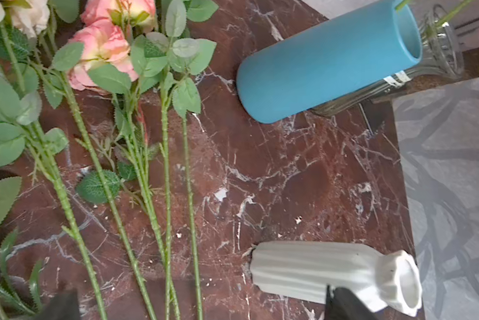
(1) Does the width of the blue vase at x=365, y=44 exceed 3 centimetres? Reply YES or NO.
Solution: YES.
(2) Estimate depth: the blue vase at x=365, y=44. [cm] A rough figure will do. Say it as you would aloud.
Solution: Thirty-four centimetres.
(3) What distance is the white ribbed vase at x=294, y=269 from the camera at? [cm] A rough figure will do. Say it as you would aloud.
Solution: Thirty-seven centimetres.
